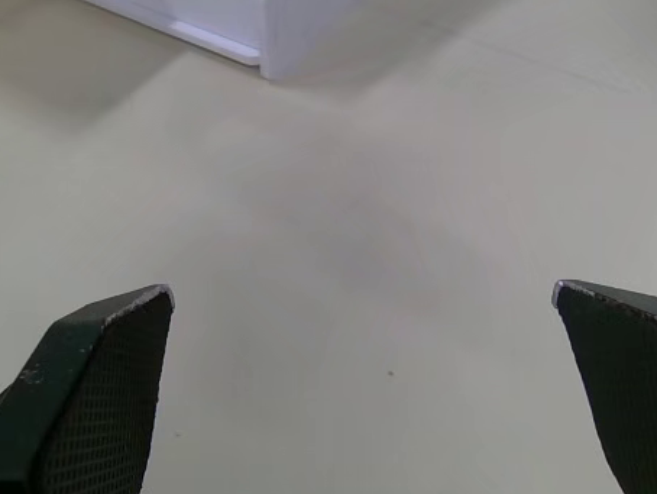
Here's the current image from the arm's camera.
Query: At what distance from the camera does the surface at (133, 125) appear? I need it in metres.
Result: Roughly 0.264 metres.
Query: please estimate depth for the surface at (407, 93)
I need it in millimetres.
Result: Roughly 281 millimetres.
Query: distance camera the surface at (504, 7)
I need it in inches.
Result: Roughly 12.9 inches.
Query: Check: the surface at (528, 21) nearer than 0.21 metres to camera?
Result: No.
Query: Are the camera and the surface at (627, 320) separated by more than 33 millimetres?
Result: Yes.
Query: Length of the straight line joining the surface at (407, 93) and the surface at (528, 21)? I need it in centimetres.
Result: Roughly 9.9 centimetres.
